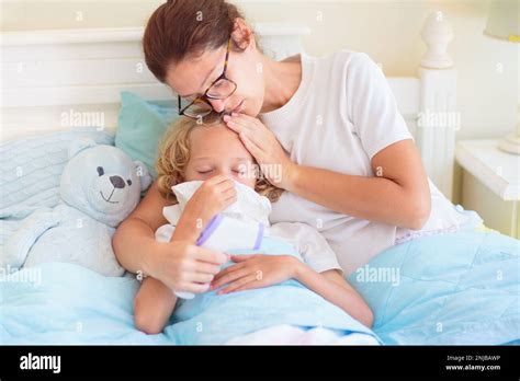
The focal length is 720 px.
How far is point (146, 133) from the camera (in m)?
1.950
